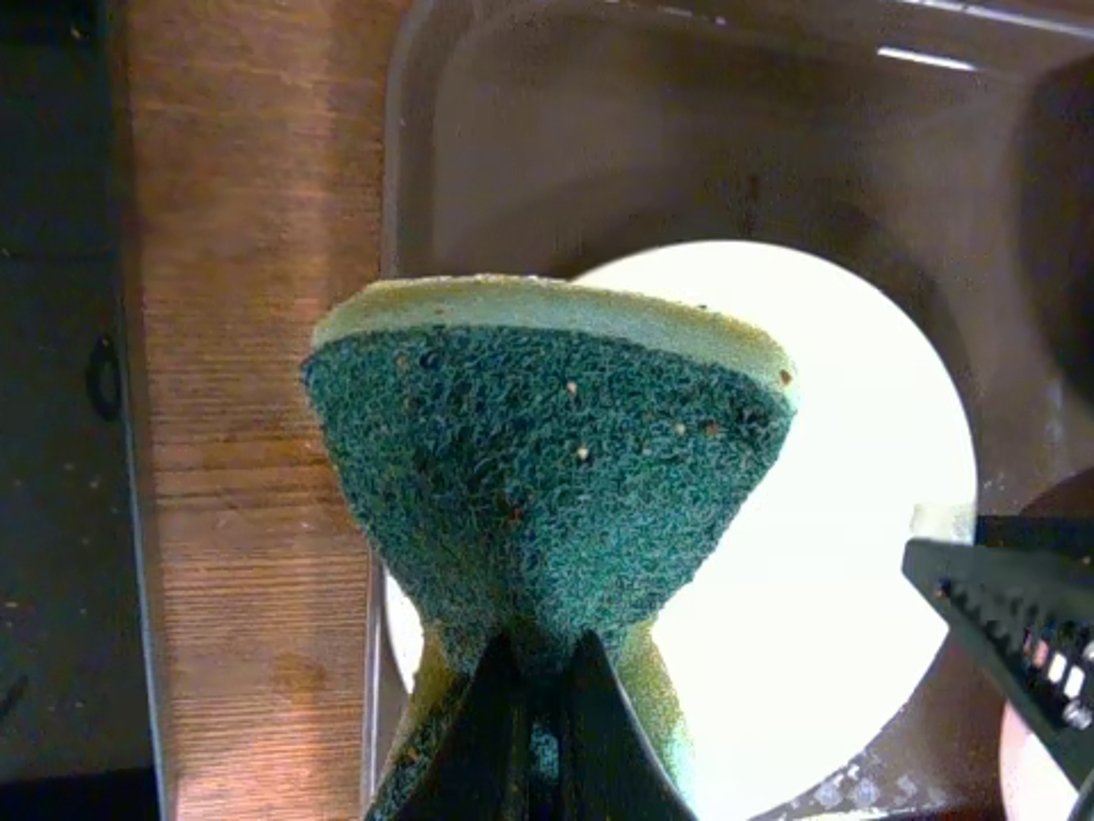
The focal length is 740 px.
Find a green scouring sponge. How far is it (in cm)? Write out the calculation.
Pixel: (557, 413)
Opposite edges: (376, 548), (758, 482)
Size in pixels = √((758 - 376)² + (548 - 482)²) = 388 px
Physical size ≈ 4.6 cm
Distance from the camera = focal length × physical size / size in pixels = 740 × 4.6 / 388 = 8.8 cm
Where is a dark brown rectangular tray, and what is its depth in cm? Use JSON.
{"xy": [896, 135], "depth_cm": 23.1}
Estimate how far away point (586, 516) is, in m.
0.08
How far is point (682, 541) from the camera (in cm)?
8.8
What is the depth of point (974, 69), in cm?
23.3
